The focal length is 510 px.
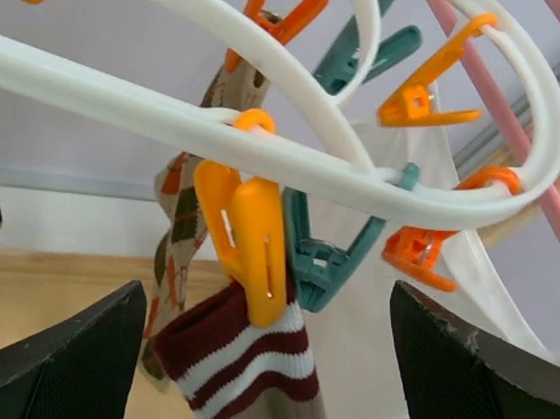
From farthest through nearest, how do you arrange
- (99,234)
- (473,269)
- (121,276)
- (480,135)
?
1. (480,135)
2. (99,234)
3. (121,276)
4. (473,269)

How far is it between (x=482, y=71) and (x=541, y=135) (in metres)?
0.138

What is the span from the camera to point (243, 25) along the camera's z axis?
0.138 meters

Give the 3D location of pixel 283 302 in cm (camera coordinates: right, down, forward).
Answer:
(0.1, 2.9, 15.8)

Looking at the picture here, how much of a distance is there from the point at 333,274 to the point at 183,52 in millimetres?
422

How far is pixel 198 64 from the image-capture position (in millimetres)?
544

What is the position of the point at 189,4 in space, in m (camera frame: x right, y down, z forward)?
(-0.025, -0.056, 0.139)

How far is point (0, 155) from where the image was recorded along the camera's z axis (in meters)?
0.600

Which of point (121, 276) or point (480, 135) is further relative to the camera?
point (480, 135)

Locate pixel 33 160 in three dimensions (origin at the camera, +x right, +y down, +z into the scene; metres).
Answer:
(-0.301, -0.060, 0.617)

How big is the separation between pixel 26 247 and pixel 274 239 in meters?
0.512

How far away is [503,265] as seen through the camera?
2.312ft

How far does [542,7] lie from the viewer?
0.560m

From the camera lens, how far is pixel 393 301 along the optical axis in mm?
146

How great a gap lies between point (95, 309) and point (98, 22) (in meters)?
0.431

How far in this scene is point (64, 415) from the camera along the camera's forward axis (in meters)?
0.090

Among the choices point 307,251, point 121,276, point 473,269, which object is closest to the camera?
point 307,251

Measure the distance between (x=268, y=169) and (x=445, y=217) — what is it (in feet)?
0.189

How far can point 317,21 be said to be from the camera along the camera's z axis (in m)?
0.520

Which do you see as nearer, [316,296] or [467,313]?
[316,296]

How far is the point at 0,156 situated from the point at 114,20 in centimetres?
24.5

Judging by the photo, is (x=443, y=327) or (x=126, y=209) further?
(x=126, y=209)

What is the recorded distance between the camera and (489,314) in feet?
1.006
